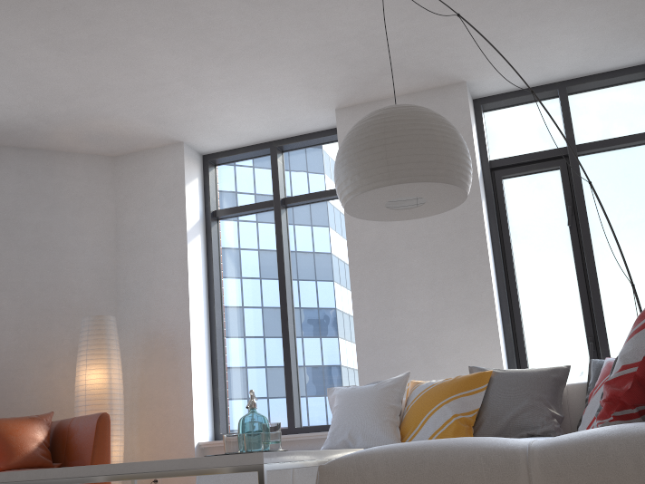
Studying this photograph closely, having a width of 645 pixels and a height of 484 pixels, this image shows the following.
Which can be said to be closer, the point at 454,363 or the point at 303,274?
the point at 454,363

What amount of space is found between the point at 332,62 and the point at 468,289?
1804 mm

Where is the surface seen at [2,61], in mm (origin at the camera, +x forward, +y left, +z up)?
(5070, 2035, 1148)

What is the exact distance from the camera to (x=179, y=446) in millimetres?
5953

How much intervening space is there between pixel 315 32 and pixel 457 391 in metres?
2.37

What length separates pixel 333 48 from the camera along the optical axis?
5.27 meters

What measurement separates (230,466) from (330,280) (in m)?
4.08

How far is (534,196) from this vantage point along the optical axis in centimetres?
602

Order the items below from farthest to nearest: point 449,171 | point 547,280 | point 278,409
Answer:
1. point 278,409
2. point 547,280
3. point 449,171

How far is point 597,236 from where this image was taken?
229 inches

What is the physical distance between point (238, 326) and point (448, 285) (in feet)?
6.11

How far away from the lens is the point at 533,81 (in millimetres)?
5988

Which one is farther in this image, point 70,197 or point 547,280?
point 70,197

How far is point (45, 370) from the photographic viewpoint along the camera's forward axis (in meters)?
6.02

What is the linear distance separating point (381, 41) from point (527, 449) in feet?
13.5

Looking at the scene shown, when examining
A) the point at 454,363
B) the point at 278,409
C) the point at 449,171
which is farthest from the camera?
the point at 278,409

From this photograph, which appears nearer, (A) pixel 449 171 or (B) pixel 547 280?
(A) pixel 449 171

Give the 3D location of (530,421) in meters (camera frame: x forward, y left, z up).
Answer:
(4.08, -1.05, -0.91)

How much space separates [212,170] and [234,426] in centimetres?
216

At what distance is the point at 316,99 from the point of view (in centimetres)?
599

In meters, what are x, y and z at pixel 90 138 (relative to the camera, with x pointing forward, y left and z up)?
(6.33, 1.84, 0.82)

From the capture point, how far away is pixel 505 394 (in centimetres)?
420

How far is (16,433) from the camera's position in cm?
494
